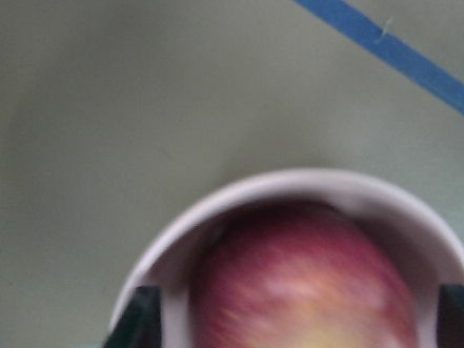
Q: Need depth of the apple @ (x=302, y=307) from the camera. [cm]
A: 14.1
